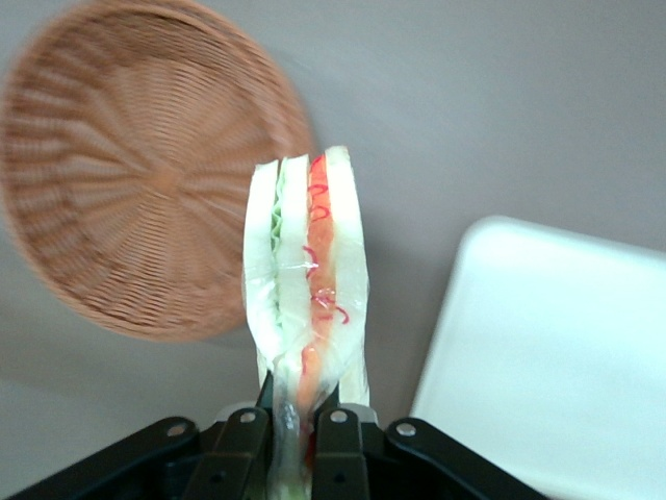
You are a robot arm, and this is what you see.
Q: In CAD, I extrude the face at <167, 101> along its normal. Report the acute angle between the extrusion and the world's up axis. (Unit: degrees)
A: Approx. 4 degrees
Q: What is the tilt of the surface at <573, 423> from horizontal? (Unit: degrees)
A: Approx. 1 degree
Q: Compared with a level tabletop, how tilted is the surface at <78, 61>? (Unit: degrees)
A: Approx. 55 degrees
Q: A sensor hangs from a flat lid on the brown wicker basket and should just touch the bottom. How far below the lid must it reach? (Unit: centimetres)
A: Approx. 4.8cm
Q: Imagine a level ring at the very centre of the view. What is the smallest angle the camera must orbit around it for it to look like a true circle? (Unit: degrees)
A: Approx. 12 degrees
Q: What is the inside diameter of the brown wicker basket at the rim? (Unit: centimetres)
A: Approx. 27.6cm
